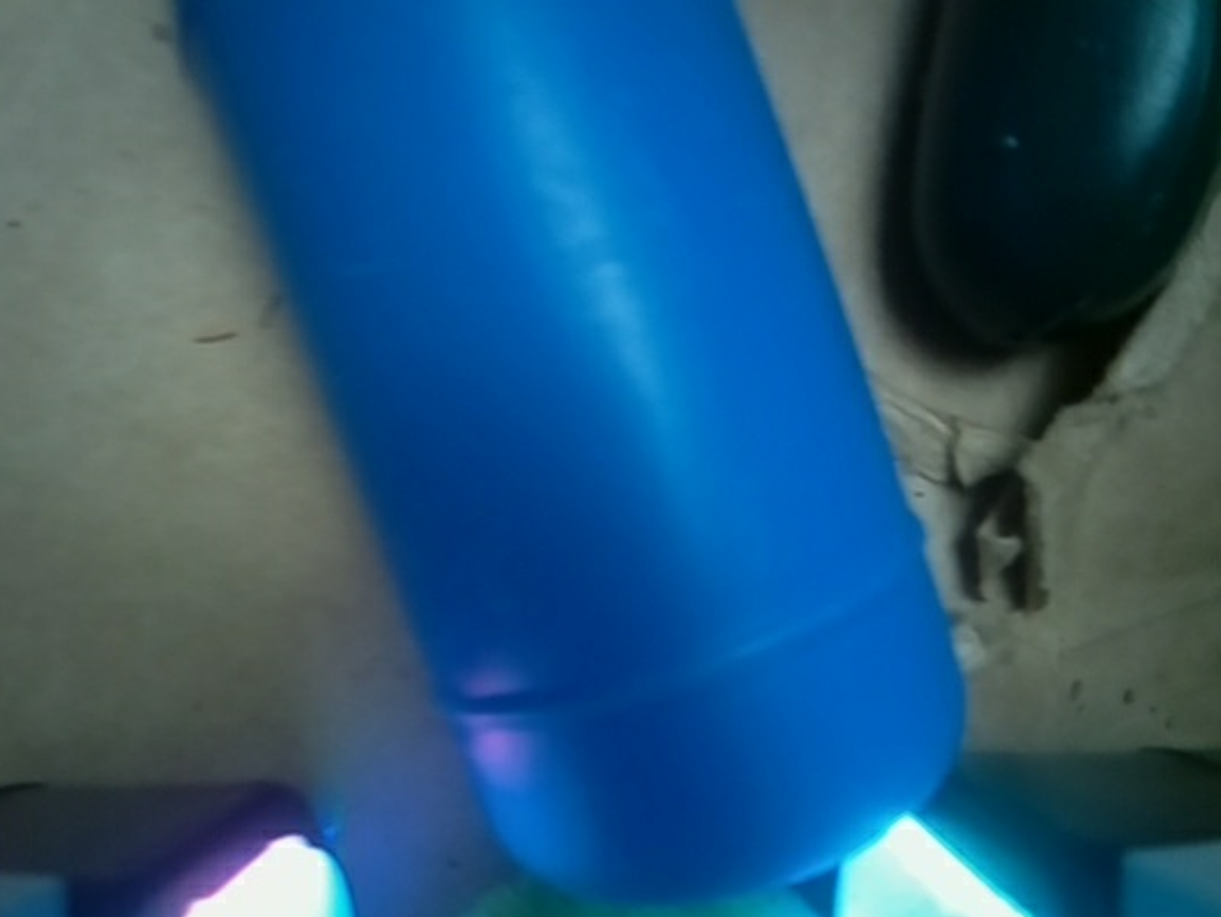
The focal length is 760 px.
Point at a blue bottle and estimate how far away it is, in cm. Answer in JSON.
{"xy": [531, 206], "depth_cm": 3.4}
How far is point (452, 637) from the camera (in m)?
0.040
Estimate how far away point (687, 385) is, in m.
0.035
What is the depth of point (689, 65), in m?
0.036
